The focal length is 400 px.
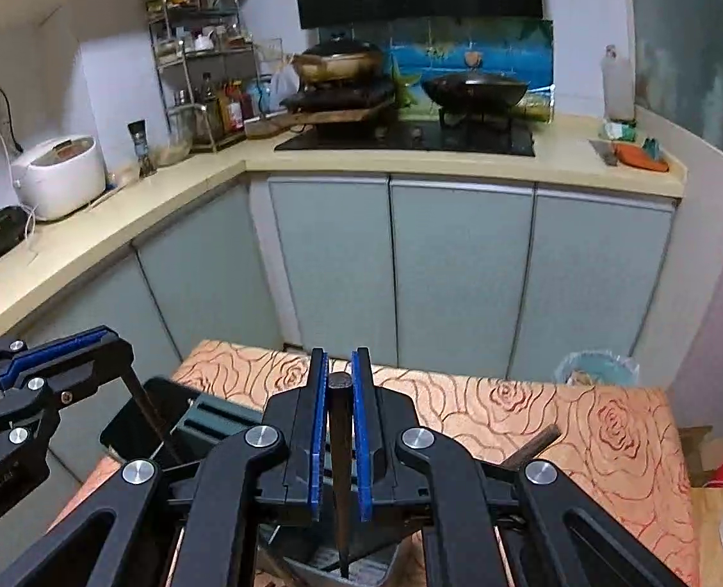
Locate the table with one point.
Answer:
(568, 422)

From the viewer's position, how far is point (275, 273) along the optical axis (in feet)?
4.222

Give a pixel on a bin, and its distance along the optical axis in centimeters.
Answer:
[597,368], 96.6 centimeters

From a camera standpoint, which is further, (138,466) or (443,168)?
(443,168)

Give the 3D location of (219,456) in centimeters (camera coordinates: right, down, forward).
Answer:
(-2.8, 3.4, 7.2)

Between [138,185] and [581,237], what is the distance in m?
1.217

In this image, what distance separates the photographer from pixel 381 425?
9.0 cm

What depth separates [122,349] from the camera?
5.84 inches

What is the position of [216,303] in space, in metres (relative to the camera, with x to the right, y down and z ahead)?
(-0.410, 0.031, 1.071)

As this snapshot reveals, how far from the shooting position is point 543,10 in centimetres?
96.3

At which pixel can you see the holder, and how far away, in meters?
(363, 573), 0.280 meters

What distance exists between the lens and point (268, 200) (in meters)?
1.124

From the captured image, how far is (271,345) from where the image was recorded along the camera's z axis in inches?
54.92

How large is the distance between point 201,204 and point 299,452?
99.8 cm

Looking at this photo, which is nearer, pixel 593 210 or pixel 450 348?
pixel 593 210

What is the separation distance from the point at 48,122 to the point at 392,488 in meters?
1.497

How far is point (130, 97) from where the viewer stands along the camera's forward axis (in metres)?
1.005

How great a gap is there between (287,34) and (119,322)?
125.3 cm

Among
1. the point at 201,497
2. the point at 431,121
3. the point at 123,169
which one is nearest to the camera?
the point at 201,497

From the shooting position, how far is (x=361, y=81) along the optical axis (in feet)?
3.480
